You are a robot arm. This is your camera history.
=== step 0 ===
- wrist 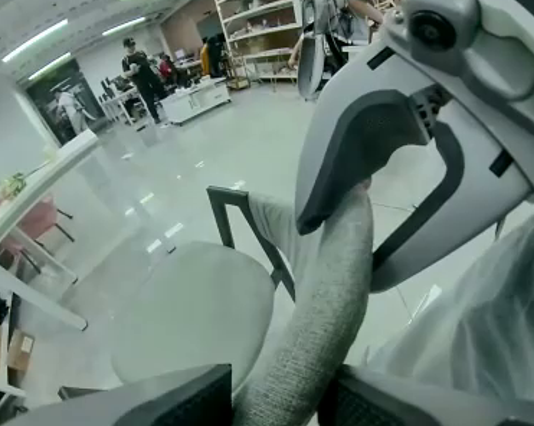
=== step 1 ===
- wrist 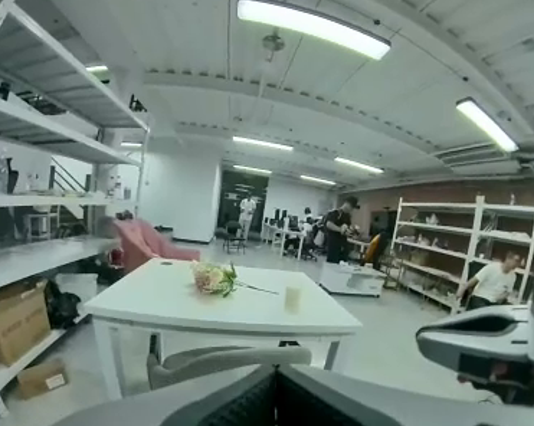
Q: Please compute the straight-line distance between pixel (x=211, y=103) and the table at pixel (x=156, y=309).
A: Approximately 3.91m.
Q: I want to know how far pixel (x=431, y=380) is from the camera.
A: Approximately 1.15m.
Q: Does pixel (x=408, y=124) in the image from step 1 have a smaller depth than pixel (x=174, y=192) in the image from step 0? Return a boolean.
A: False
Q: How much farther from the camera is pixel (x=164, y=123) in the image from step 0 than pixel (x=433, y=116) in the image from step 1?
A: 0.99m.
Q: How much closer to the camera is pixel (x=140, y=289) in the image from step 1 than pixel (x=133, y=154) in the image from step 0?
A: 2.25m.
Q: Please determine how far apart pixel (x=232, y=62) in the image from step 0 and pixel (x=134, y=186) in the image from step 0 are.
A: Approximately 3.55m.
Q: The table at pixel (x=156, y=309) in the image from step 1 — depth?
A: Approximately 0.51m.
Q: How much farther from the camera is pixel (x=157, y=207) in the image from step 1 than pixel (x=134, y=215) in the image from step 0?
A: 3.63m.
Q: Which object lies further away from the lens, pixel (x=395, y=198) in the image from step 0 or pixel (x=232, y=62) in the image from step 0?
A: Pixel (x=232, y=62) in the image from step 0.
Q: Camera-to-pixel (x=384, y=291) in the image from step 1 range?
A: Approximately 3.57m.
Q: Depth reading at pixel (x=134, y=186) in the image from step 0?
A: Approximately 2.11m.
